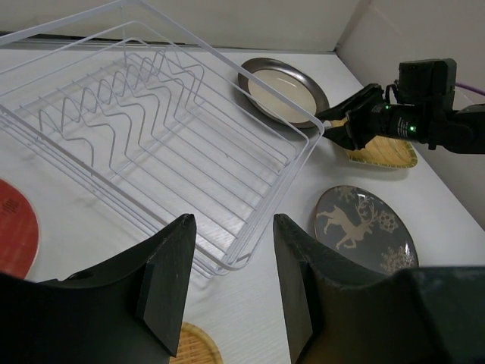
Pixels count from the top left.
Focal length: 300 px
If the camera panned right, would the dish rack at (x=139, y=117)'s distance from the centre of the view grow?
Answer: yes
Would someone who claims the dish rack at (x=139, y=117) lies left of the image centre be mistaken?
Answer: no
